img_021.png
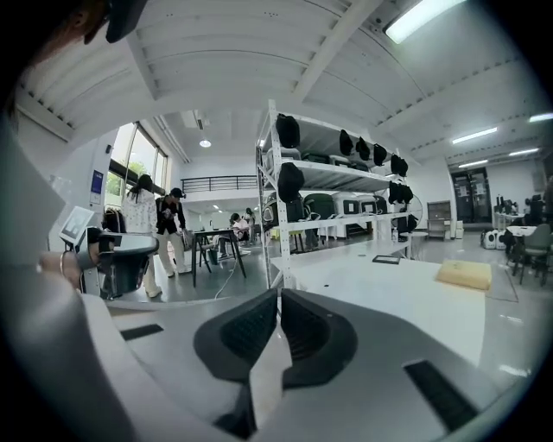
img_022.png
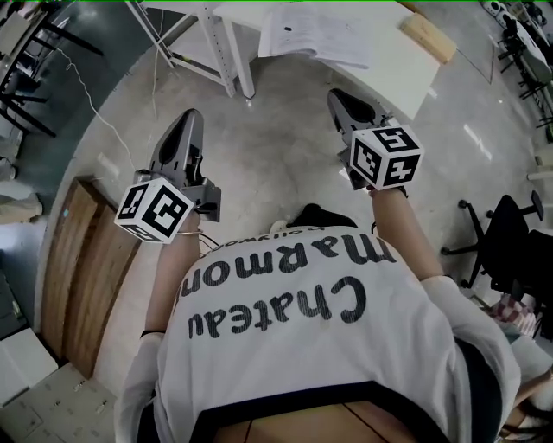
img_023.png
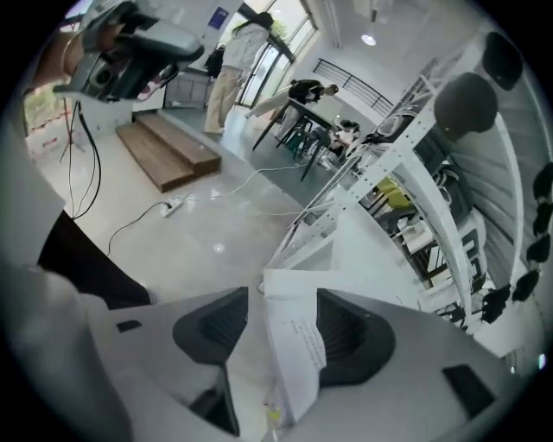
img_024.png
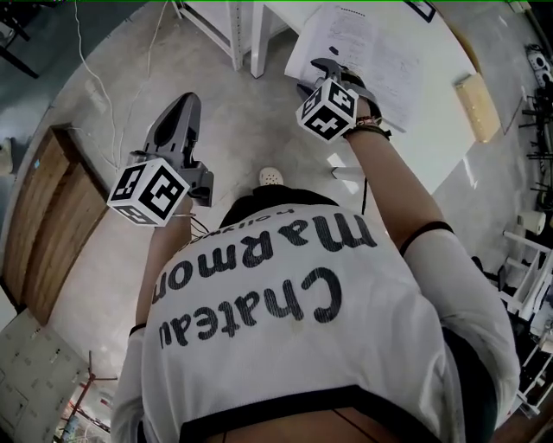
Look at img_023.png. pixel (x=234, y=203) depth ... 1.18 meters.
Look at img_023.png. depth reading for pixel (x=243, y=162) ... 1.18 meters.
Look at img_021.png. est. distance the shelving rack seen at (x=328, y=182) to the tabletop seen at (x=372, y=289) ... 1.21 meters.
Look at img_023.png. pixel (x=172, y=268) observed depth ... 0.63 meters.
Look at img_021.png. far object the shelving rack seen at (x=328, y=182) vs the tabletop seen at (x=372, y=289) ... The shelving rack.
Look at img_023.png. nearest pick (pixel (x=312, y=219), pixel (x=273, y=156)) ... Pixel (x=312, y=219).
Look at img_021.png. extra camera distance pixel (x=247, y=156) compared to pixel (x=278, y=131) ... 5.84 meters.
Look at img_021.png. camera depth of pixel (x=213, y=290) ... 1.36 meters.
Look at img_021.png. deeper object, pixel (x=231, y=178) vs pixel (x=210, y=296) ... Pixel (x=231, y=178).
